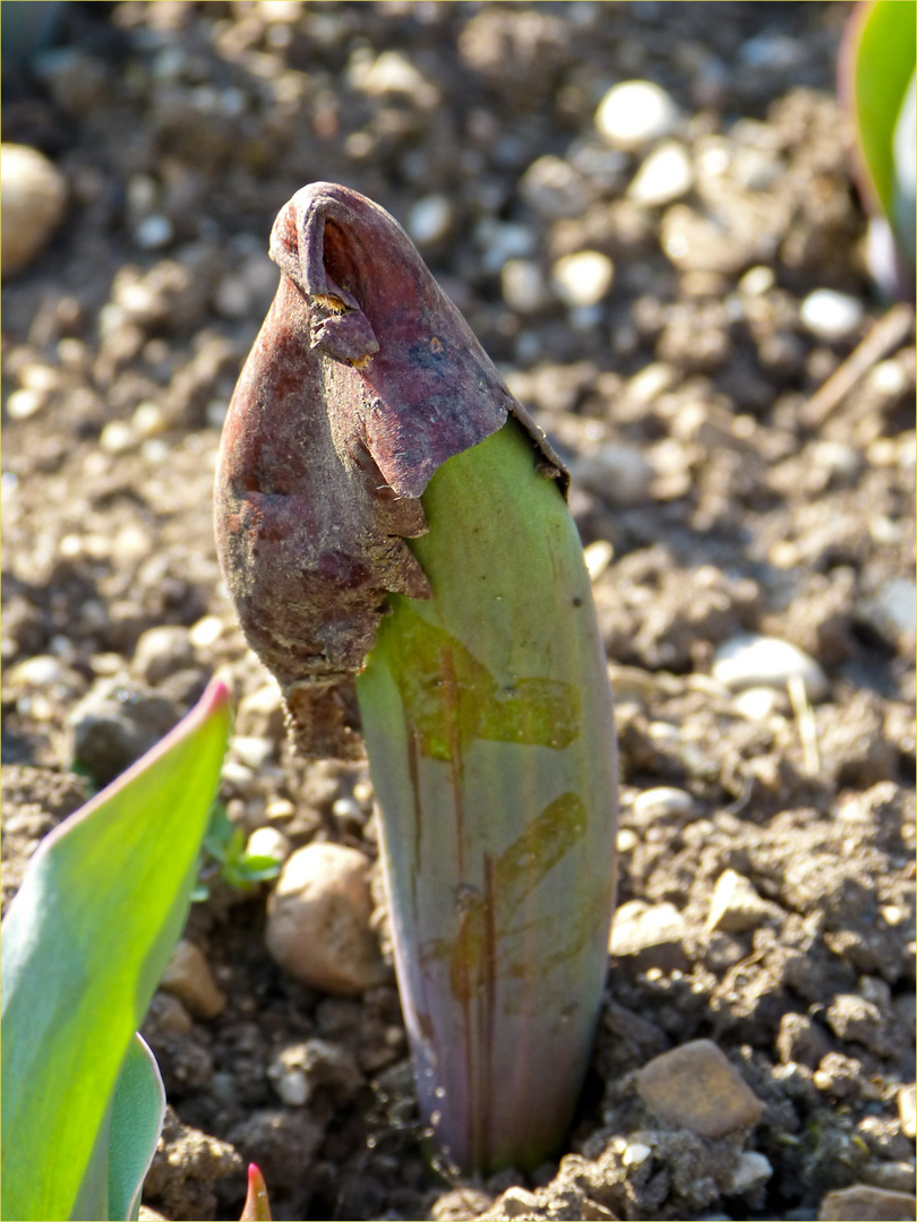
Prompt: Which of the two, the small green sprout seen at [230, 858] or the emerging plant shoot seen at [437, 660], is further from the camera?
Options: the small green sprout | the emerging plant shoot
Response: the small green sprout

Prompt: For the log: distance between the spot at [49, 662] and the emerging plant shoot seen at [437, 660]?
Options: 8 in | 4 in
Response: 4 in

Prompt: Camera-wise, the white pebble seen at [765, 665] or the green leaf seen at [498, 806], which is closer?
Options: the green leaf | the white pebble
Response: the green leaf

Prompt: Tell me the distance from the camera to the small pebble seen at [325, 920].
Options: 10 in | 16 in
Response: 10 in

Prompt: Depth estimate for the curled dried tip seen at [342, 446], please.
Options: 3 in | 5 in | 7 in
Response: 7 in

